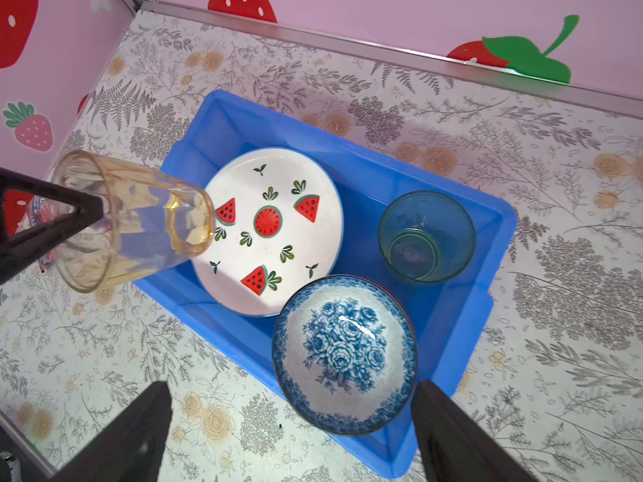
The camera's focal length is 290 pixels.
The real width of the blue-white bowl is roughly one hundred seventeen millimetres.
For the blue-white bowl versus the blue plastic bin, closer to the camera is the blue-white bowl.
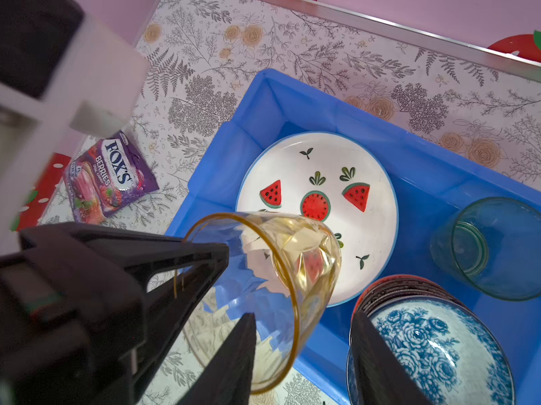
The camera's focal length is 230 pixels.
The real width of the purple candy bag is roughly one hundred forty-six millimetres.
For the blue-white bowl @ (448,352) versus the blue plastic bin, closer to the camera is the blue-white bowl.
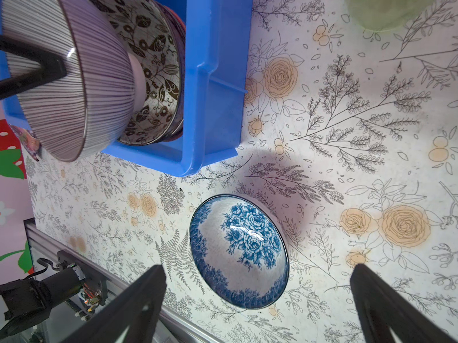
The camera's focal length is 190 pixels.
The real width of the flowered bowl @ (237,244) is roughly one hundred one millimetres.
